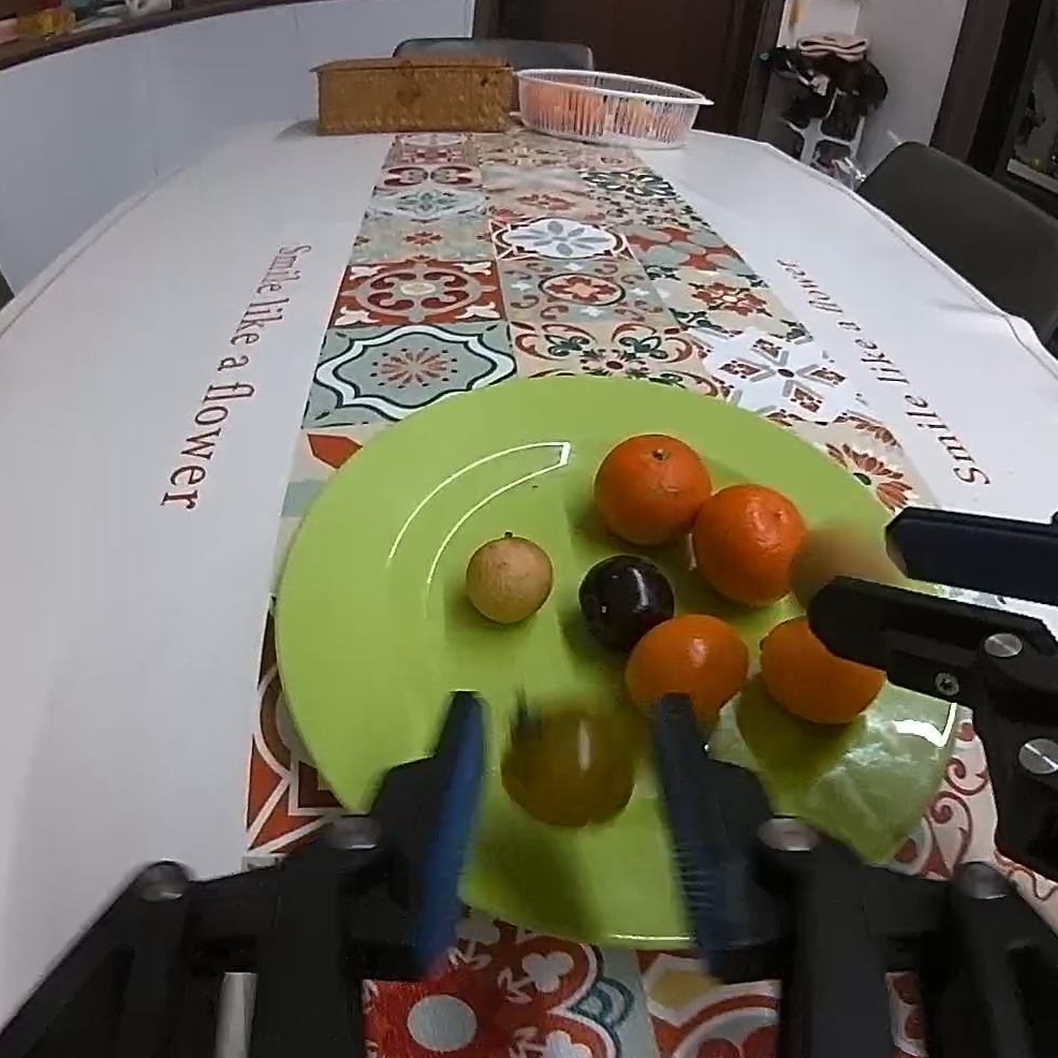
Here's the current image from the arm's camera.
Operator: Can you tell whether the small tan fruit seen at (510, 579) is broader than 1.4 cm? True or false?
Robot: True.
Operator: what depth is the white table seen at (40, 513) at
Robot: About 21.8 cm from the camera.
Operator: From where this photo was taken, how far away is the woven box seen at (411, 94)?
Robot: 68.2 cm or so.
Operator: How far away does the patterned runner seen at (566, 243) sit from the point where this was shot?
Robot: 45.1 cm.
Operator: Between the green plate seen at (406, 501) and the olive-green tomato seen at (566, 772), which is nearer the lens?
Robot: The olive-green tomato is closest.
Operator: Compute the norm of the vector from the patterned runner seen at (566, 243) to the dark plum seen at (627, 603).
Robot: I'd say 35.3 cm.
